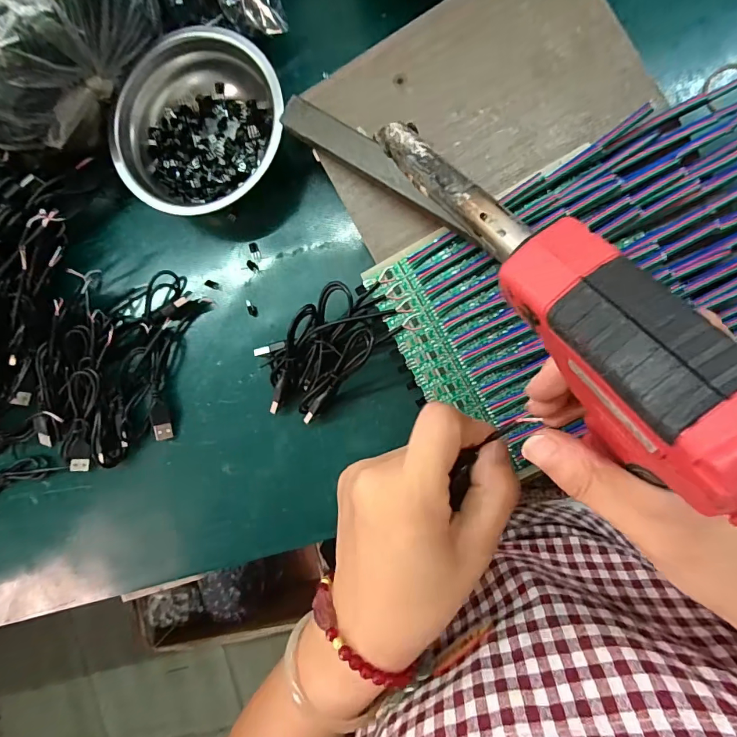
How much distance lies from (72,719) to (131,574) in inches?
48.10

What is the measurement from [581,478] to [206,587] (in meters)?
0.97

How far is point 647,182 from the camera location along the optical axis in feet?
0.83

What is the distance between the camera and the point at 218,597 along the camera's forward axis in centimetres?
92.5

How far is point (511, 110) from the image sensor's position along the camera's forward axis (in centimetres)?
27.5

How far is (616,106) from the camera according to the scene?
265 mm

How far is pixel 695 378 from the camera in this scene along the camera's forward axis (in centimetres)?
9.9

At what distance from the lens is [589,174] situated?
260mm

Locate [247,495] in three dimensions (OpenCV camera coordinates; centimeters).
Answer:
(-9.3, 9.8, 33.1)

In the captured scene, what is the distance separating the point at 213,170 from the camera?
0.33 metres

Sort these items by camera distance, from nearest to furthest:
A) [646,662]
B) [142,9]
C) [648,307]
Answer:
1. [648,307]
2. [646,662]
3. [142,9]

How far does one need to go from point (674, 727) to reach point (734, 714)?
23 millimetres

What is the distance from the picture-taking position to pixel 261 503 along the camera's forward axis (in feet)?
1.08

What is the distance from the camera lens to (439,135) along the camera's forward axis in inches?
11.07

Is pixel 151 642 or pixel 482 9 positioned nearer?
pixel 482 9

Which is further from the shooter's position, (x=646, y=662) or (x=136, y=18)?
(x=136, y=18)

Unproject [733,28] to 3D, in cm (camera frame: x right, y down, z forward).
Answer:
(24.5, -22.8, 28.8)

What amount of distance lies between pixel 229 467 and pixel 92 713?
1.29 meters

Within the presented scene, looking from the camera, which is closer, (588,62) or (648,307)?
(648,307)

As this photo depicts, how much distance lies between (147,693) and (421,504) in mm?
1398

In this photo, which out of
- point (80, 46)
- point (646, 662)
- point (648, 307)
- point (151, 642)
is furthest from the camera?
point (151, 642)

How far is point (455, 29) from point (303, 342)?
8.92 inches

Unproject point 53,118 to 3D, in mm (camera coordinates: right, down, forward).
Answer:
(-208, -165, 283)
